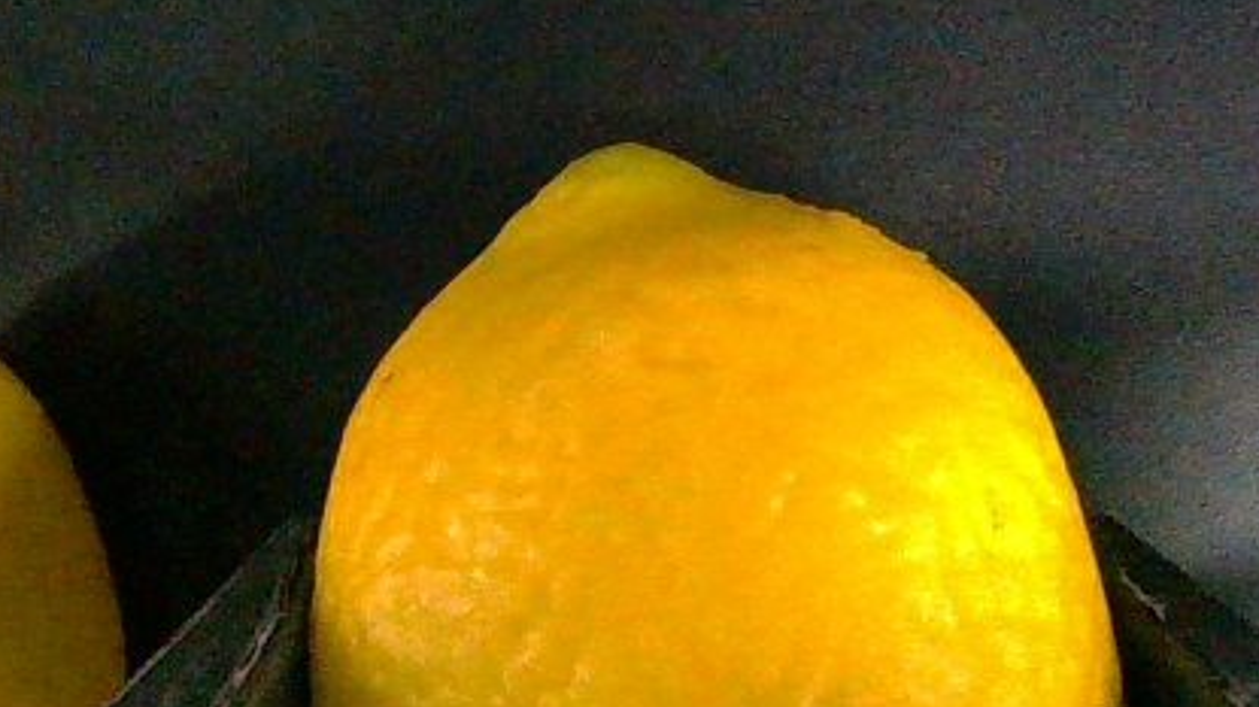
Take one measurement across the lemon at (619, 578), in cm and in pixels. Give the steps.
Real size ≈ 5.3 cm
Edges: (320, 578), (1096, 578)
Size in pixels = 1096 - 320 = 776 px
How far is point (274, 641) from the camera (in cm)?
8.1
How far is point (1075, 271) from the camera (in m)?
0.126
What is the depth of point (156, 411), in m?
0.146
